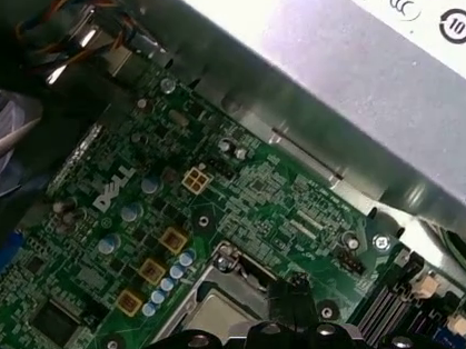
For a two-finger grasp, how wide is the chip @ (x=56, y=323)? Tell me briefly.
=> Best guess: 0.8 inches.
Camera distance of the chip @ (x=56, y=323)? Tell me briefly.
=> 8.5 inches, roughly.
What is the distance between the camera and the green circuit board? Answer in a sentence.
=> It's roughly 8.8 inches from the lens.
